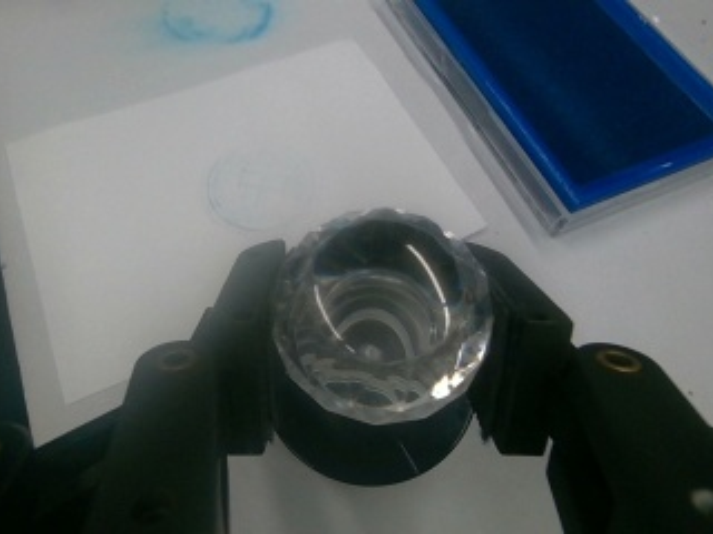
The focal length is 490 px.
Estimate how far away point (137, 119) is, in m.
0.188
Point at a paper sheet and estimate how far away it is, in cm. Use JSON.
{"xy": [134, 201], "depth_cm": 17.2}
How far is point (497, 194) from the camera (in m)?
0.179
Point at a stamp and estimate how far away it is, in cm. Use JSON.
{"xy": [382, 310], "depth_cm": 8.9}
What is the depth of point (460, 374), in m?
0.080
